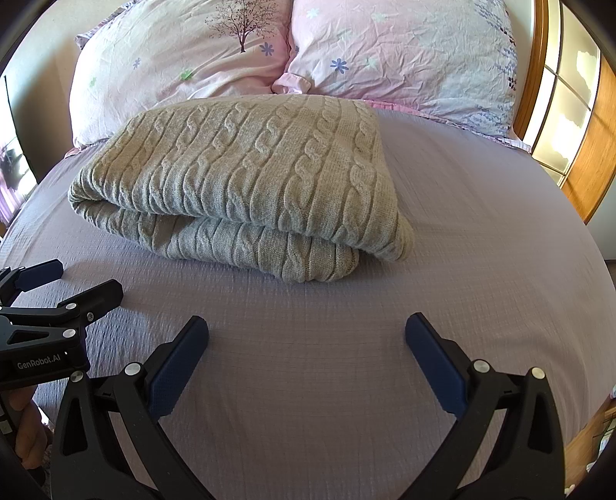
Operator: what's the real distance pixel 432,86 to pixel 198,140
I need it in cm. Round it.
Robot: Roughly 34 centimeters.
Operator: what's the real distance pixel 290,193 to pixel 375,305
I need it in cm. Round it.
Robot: Roughly 8 centimeters.
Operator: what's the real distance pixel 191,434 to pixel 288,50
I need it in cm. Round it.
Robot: Roughly 47 centimeters.
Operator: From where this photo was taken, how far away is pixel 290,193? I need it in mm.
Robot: I'd estimate 109 millimeters.
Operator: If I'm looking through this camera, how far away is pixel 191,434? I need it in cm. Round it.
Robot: About 9 centimeters from the camera.
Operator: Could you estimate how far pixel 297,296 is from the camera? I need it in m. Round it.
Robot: 0.14 meters, roughly.
